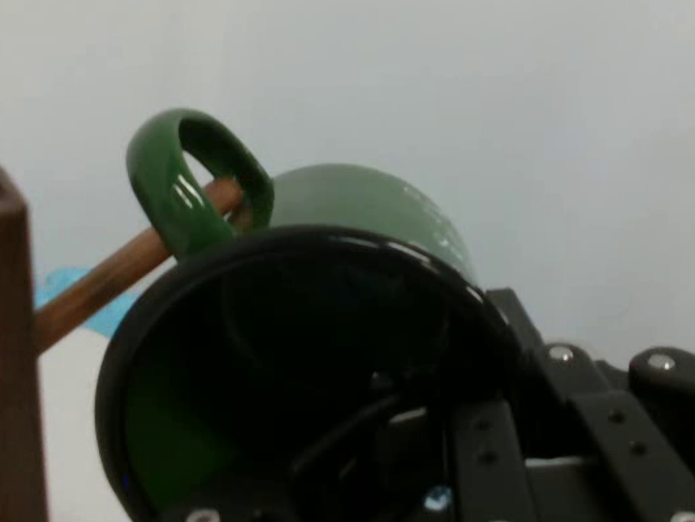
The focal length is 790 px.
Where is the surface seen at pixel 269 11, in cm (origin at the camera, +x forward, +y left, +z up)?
(70.7, 7.0, 22.5)

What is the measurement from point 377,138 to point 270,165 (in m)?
0.118

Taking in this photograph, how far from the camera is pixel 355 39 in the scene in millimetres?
705

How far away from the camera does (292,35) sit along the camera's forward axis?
711 mm

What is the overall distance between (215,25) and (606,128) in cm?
36.7

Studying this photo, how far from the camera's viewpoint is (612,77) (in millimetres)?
682

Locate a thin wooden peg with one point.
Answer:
(108, 281)

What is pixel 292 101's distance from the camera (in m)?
0.749

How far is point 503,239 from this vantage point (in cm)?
79.1

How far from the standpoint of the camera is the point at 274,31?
0.712 metres

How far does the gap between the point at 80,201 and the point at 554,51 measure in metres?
0.454

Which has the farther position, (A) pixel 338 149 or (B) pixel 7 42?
(A) pixel 338 149

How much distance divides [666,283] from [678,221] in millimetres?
69

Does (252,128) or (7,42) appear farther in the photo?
(252,128)

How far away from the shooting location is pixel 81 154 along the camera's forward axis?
731 millimetres

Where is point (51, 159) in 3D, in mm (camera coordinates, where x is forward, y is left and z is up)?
(713, 265, 91)

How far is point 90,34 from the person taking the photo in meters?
0.672

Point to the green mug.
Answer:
[370, 212]
